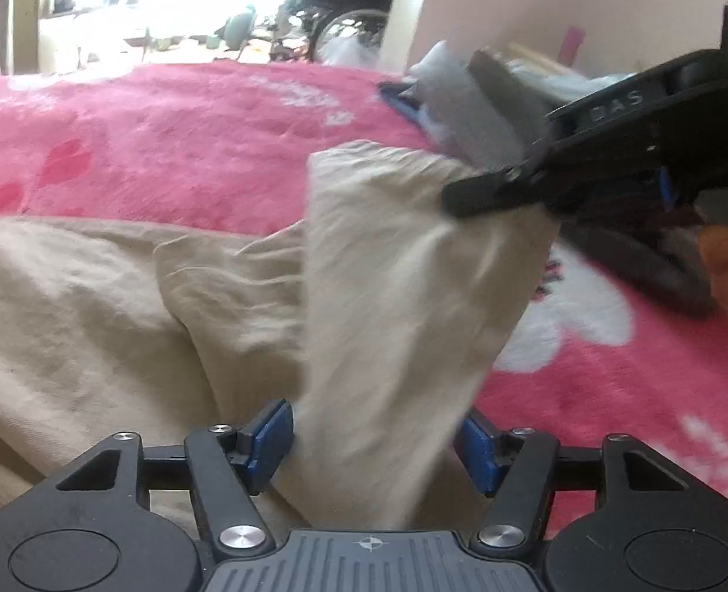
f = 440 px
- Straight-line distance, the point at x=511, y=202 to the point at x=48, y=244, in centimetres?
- Approximately 23.9 centimetres.
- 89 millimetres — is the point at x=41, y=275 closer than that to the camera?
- No.
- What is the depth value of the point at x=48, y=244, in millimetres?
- Around 197 millimetres.
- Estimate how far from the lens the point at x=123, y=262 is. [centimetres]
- Around 21.6 centimetres.
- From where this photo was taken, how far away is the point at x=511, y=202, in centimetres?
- 16.4 centimetres from the camera.
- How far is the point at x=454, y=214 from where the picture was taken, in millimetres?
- 173 millimetres or so.
